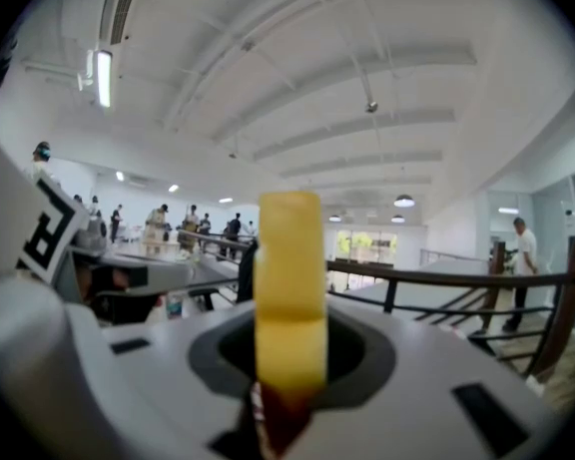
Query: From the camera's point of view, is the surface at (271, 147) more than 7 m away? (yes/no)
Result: No
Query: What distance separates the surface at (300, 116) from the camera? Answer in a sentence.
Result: Measured from the camera, the surface at (300, 116) is 2.81 m away.
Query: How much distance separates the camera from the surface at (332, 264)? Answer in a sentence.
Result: The estimated depth of the surface at (332, 264) from the camera is 1.01 m.
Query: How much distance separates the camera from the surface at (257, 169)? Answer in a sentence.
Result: The surface at (257, 169) has a depth from the camera of 5.25 m.
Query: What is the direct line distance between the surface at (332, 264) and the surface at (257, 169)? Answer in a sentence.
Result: A string stretched from the surface at (332, 264) to the surface at (257, 169) would measure 5.13 m.
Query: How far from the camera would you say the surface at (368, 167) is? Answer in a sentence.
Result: The estimated depth of the surface at (368, 167) from the camera is 4.06 m.
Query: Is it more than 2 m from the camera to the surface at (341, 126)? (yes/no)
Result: Yes
